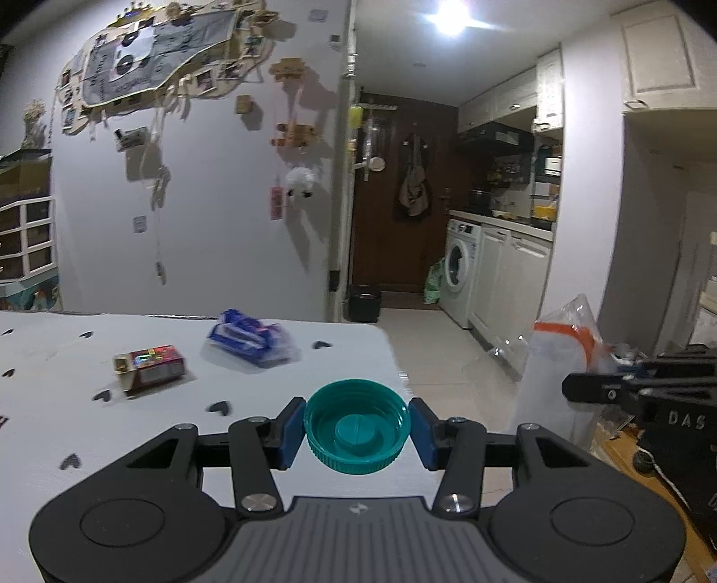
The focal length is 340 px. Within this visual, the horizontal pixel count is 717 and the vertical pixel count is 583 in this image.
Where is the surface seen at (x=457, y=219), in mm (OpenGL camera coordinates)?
(850, 909, -2642)

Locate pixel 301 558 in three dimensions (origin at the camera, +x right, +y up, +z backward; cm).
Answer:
(-0.9, -3.8, -4.5)

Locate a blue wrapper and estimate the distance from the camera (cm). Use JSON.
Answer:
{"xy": [251, 343], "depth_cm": 41.9}

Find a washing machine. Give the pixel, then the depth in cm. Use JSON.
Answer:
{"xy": [457, 274], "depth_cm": 260.8}

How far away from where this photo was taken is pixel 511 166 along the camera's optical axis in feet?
7.973

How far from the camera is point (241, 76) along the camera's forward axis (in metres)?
0.772

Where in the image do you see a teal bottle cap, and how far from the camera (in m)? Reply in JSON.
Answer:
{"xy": [357, 426], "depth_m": 0.139}

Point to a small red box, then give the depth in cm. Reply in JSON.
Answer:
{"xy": [150, 368], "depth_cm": 33.5}

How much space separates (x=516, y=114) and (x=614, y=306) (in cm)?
149.2

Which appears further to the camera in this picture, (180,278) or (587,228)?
(587,228)

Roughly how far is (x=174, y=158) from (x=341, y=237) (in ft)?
2.033

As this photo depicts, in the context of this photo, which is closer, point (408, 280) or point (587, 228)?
point (587, 228)

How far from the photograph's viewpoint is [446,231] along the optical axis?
305.3 cm

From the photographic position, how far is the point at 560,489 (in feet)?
0.187

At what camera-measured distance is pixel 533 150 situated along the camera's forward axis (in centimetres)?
210.9

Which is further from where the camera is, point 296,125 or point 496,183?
point 496,183

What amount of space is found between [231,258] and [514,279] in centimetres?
156.2

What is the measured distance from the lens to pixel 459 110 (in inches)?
101.83

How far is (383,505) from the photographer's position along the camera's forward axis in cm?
6.0

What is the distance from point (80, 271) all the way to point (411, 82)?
102.76 inches

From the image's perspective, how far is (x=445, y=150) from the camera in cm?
278.0

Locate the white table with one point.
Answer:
(67,395)
